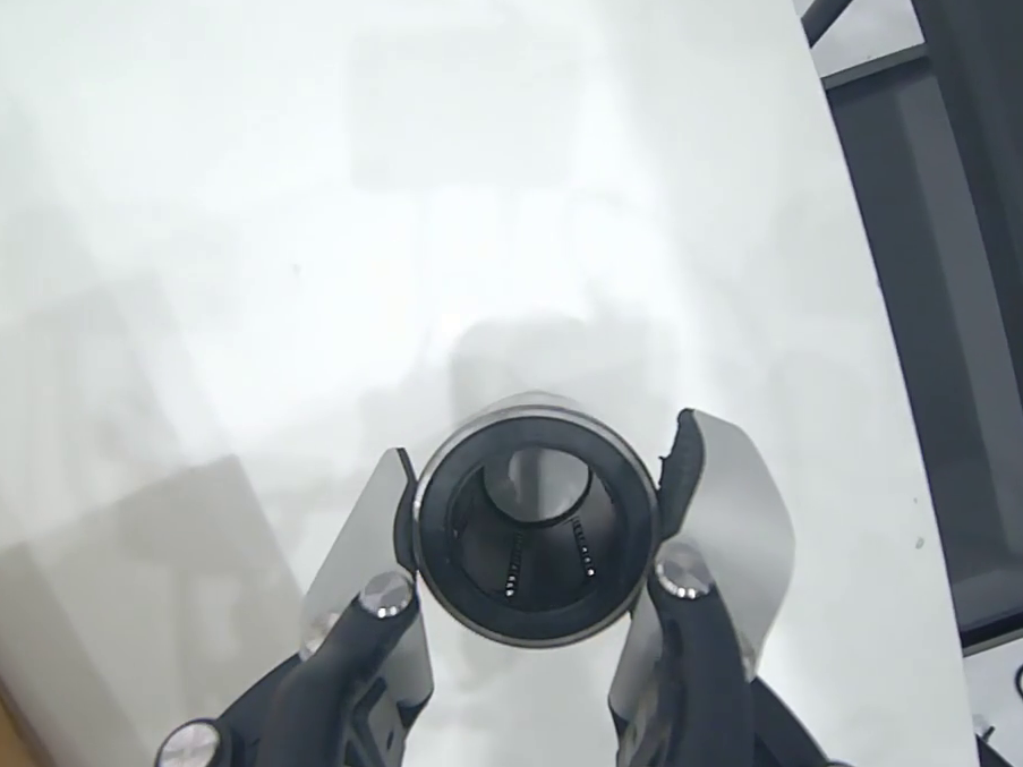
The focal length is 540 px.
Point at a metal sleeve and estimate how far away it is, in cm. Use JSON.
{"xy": [535, 547], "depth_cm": 12.8}
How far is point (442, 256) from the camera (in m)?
0.168
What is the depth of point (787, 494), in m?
0.180
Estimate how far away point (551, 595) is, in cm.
11.5
